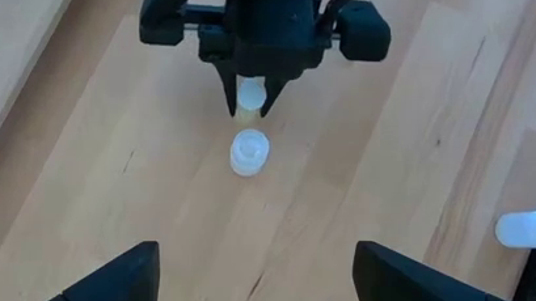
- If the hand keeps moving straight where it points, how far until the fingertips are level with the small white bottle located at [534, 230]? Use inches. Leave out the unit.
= 9.4
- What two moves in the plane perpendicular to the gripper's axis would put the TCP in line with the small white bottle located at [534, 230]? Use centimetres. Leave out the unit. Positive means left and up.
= [-26.9, -10.4]
